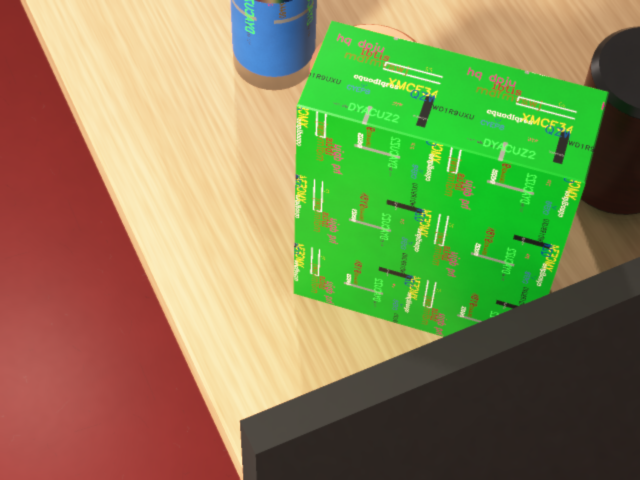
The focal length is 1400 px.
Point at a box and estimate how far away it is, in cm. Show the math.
Position in the image: (434, 180)
Edge pixels: (296, 155), (570, 225)
Size in the image = √((570 - 296)² + (225 - 155)²) = 283 px
Real size ≈ 15.0 cm
Depth = focal length × real size / size in the image = 1400 × 15.0 / 283 = 74.2 cm
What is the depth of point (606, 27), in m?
1.006
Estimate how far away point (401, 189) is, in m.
0.750
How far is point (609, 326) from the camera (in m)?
0.758
